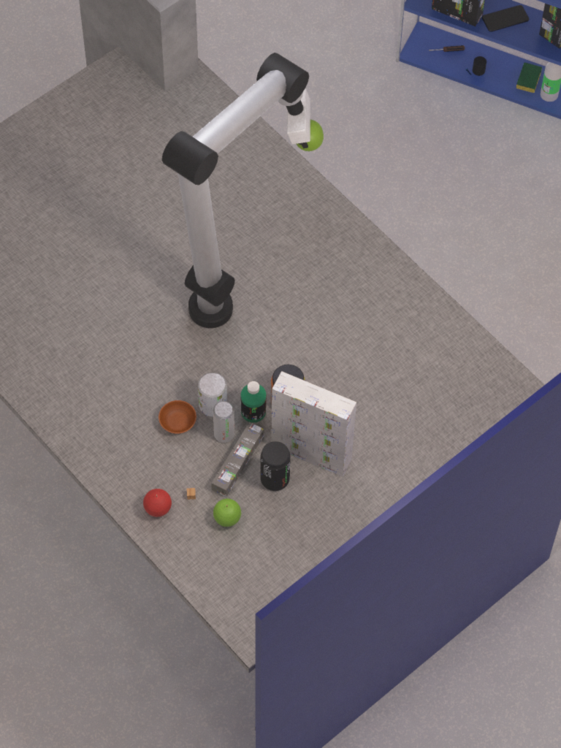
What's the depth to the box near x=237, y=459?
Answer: 5.14 m
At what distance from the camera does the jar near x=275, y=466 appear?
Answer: 5.02 m
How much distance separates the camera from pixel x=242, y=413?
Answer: 5.24 m
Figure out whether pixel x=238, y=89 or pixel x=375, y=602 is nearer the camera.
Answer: Pixel x=375, y=602
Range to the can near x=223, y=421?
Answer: 5.11 m
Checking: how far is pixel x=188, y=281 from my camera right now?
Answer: 5.27 m
